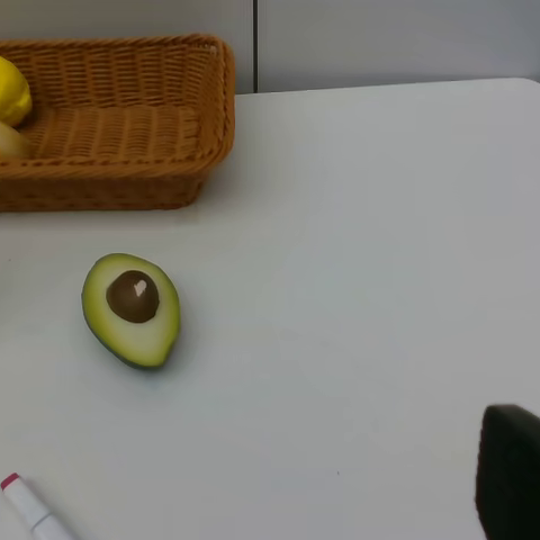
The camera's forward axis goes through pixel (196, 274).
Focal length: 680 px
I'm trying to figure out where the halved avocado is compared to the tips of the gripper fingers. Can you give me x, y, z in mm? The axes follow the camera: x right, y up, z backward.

(-46, 8, -322)

